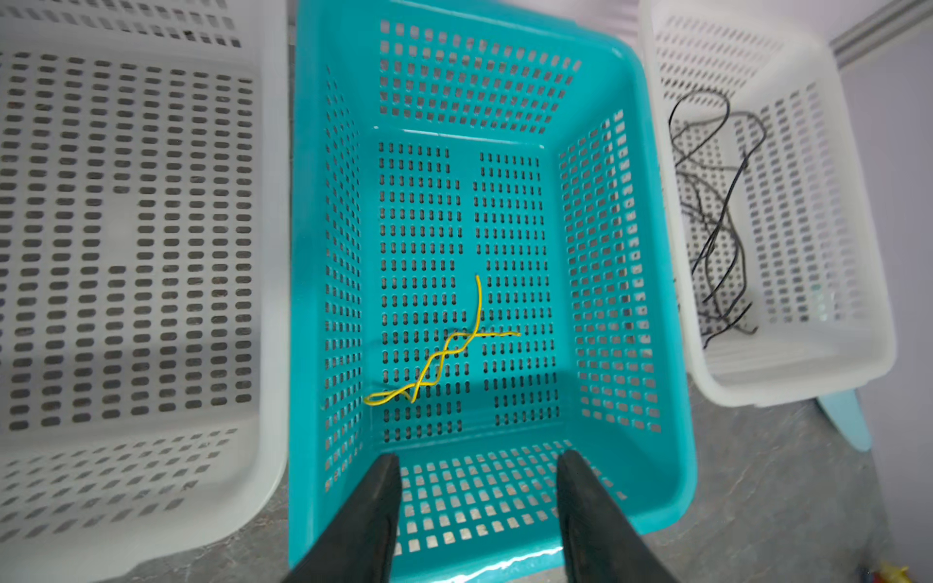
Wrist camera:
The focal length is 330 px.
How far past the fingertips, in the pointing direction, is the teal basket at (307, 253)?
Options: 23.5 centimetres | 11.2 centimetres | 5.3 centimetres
11.2 centimetres
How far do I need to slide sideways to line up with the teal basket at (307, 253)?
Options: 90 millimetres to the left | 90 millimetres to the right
90 millimetres to the left
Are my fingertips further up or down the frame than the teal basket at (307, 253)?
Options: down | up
down
